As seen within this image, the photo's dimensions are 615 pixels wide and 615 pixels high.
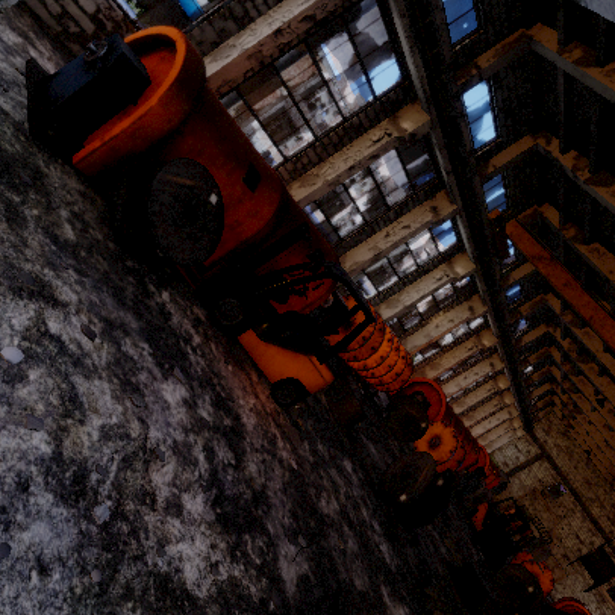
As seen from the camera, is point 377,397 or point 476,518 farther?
point 476,518

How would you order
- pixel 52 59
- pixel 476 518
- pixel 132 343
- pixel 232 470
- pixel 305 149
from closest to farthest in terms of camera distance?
pixel 132 343 → pixel 232 470 → pixel 52 59 → pixel 305 149 → pixel 476 518

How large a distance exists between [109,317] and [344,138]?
10.3m

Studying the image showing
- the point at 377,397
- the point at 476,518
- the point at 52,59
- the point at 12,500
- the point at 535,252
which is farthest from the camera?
the point at 476,518

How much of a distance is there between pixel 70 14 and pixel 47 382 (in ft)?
27.8

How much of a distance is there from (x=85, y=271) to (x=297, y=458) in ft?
15.1

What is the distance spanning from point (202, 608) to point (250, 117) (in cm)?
3268

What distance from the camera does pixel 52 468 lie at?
390 centimetres

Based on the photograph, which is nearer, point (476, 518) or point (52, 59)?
point (52, 59)

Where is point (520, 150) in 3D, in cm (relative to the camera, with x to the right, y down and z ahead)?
(768, -567, 1664)

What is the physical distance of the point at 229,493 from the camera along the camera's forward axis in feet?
19.5

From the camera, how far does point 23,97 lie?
22.8ft

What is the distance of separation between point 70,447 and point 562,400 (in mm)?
44955

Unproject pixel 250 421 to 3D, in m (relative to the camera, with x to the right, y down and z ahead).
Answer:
(-0.83, 1.70, 7.55)

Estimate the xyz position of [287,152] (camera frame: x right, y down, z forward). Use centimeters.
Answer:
(-151, -1232, 3745)

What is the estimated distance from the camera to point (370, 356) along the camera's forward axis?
15402 mm

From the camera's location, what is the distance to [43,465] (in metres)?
3.84

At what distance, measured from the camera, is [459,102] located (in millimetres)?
13207

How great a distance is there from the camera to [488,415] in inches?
1686

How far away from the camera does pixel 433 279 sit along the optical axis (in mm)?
21085

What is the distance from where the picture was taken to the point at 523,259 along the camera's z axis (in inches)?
935

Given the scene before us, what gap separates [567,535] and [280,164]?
154 feet

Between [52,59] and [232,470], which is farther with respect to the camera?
[52,59]
